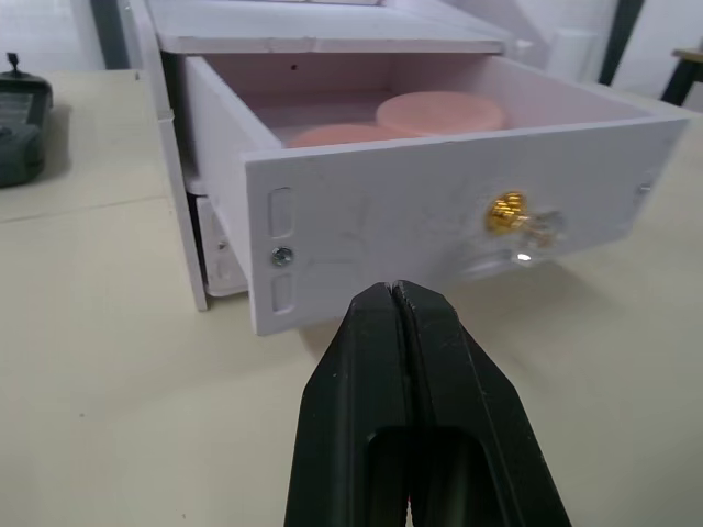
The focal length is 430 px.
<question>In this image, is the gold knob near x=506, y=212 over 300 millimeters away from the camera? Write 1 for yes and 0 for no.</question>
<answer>0</answer>
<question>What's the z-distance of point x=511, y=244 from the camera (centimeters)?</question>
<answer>14.1</answer>
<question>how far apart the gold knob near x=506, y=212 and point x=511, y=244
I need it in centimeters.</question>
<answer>1.7</answer>
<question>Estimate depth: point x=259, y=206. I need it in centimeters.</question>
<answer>9.9</answer>
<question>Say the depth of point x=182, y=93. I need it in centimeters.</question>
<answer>16.6</answer>
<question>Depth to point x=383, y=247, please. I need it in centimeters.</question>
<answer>11.5</answer>
